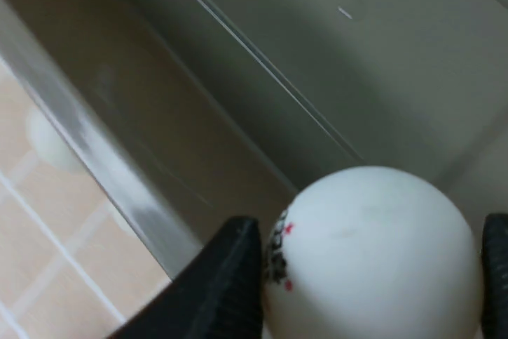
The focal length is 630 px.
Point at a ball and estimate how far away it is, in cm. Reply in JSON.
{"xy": [372, 260], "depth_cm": 9.8}
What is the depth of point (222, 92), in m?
0.297
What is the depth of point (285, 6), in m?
0.302
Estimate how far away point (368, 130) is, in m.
0.282
